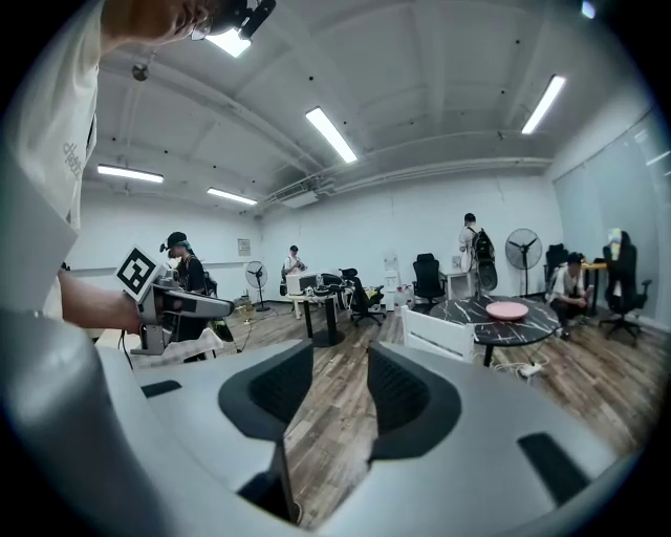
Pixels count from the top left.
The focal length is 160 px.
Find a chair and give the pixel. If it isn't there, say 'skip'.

(446, 335)

